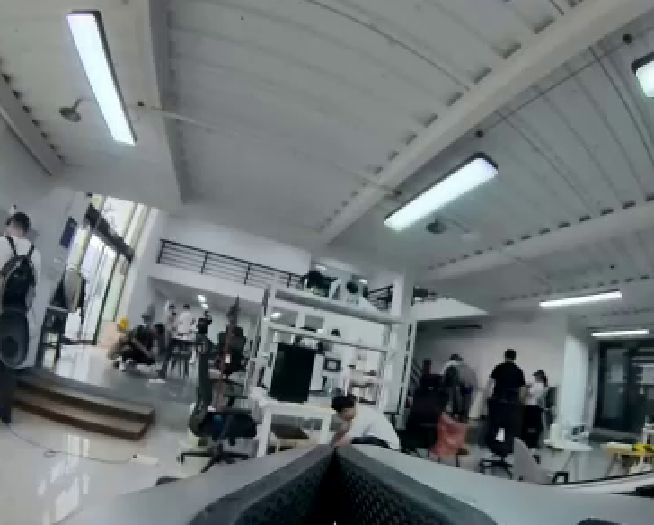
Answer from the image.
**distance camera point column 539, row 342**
459.7 centimeters

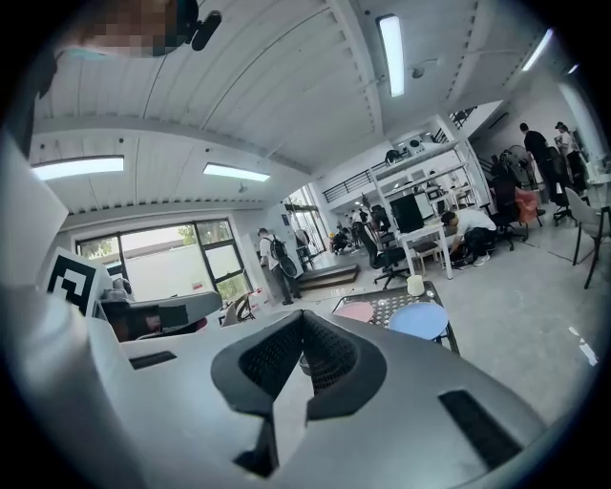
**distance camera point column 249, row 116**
141.6 centimeters

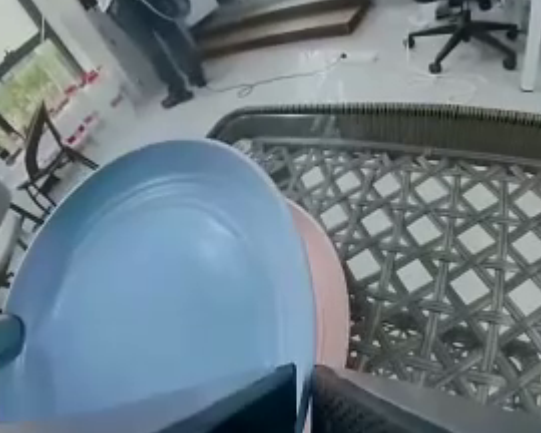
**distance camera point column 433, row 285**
19.4 centimeters

